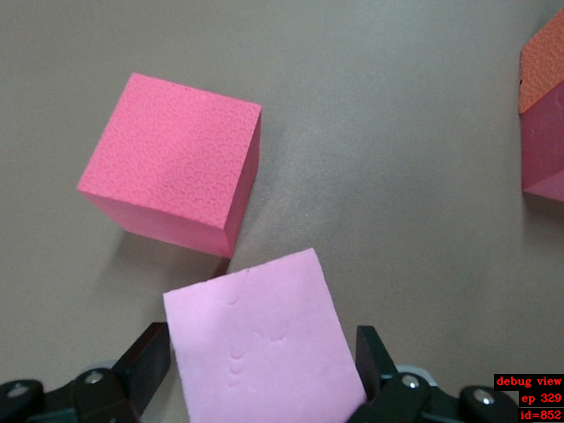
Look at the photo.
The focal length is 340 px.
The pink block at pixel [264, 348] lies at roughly 0.12 m from the camera.
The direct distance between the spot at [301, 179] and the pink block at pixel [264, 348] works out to 0.11 m.
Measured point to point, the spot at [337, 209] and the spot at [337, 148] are 0.04 m apart.
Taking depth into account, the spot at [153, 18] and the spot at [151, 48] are 0.03 m apart.
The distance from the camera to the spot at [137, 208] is 0.14 m.
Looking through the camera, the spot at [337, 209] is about 0.21 m away.
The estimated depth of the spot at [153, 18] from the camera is 0.24 m.
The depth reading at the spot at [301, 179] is 0.21 m.
